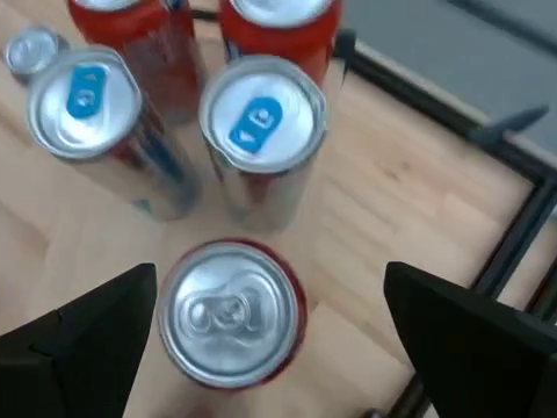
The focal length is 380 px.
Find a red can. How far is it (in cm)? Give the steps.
Location: (229, 325)
Edge pixels: (231, 239), (231, 388)
Size in pixels = 388 - 239 = 149 px
True size ~ 5.7 cm
Depth = focal length * true size / size in pixels = 380 * 5.7 / 149 = 14.5 cm
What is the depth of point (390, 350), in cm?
38.8
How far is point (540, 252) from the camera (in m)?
0.397
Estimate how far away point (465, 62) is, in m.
1.328
